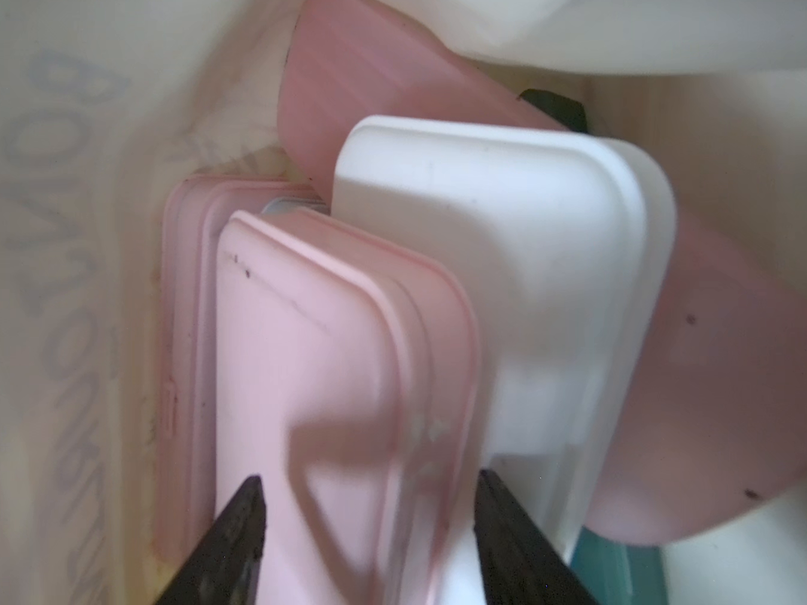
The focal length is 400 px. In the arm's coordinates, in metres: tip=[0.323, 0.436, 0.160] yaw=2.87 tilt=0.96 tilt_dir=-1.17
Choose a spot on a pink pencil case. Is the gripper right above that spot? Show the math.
Pink pencil case: pixel (328, 353)
Spot straight below the gripper: (361, 486)
Offset right in the image ≈ 0.007 m, ignoring height (the point only appears left of the landing spot because of the viewpoint)
Offset up in the image ≈ 0.029 m
Image right, in the arm's axes = (cos(yaw), sin(yaw)) = (cos(2.87), sin(2.87)) = (-0.963, 0.268)
Image up, in the arm's axes = (-sin(yaw), cos(yaw)) = (-0.268, -0.963)
Move = offset right × image right + offset up × image up = 0.007 × (-0.963, 0.268) + 0.029 × (-0.268, -0.963) = (-0.015, -0.026) m
Target = tip + move = (0.323, 0.436) + (-0.015, -0.026) = (0.308, 0.410) m
Distance to move = √((-0.015)² + (-0.026)²) = 0.030 m
Lined up (within 0.02 m)? 0.030 ≥ 0.02, so no
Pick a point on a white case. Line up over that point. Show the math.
White case: pixel (495, 260)
Spot straight below the gripper: (361, 486)
Offset right in the image ≈ 0.035 m
Offset up in the image ≈ 0.047 m
Image right, in the arm's axes = (cos(yaw), sin(yaw)) = (cos(2.87), sin(2.87)) = (-0.963, 0.268)
Image up, in the arm's axes = (-sin(yaw), cos(yaw)) = (-0.268, -0.963)
Move = offset right × image right + offset up × image up = 0.035 × (-0.963, 0.268) + 0.047 × (-0.268, -0.963) = (-0.046, -0.036) m
Target = tip + move = (0.323, 0.436) + (-0.046, -0.036) = (0.277, 0.400) m
Distance to move = √((-0.046)² + (-0.036)²) = 0.058 m
Already lined up (within 0.02 m)? 0.058 ≥ 0.02, so no
